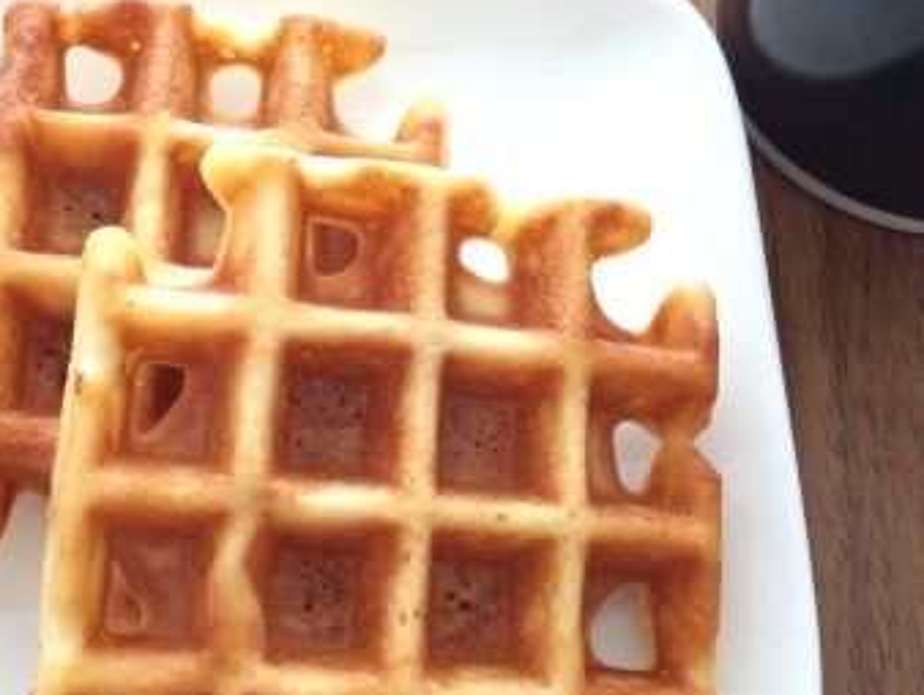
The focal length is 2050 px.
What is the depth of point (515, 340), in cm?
30.7
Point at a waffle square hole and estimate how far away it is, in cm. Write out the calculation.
Location: (498, 430)
Opposite edges: (468, 362), (531, 496)
Size in the image = sqrt((531 - 468)**2 + (496 - 362)**2) = 148 px
Physical size ~ 2.3 cm
Depth = focal length * physical size / size in the image = 2050 * 2.3 / 148 = 31.9 cm
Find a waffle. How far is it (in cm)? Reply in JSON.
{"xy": [381, 523], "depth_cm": 29.6}
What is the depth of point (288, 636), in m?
0.30
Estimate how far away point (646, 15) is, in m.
0.36
